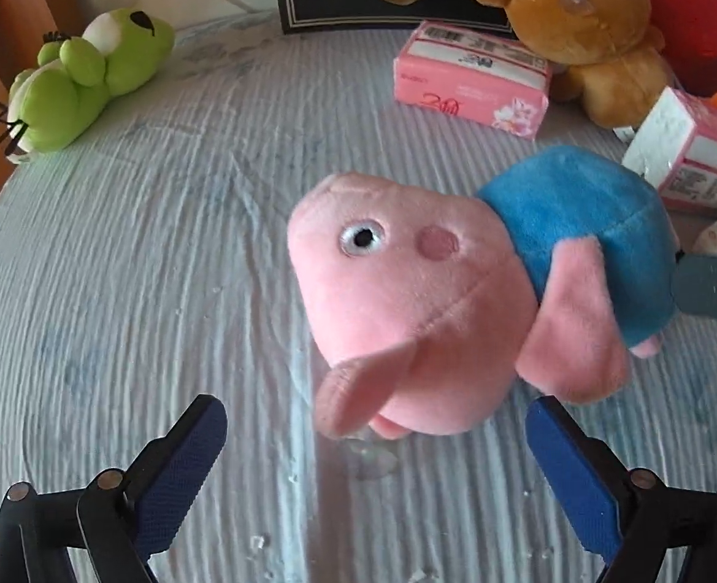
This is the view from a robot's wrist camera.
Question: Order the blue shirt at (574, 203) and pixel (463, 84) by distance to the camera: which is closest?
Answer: the blue shirt at (574, 203)

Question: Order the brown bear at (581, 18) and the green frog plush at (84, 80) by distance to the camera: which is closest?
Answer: the brown bear

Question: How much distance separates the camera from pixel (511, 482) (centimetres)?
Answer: around 14.7 centimetres

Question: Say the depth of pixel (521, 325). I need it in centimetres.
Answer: around 13.5 centimetres

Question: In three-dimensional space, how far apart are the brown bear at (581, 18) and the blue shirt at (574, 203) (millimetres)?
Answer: around 172 millimetres

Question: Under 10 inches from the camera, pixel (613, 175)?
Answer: yes

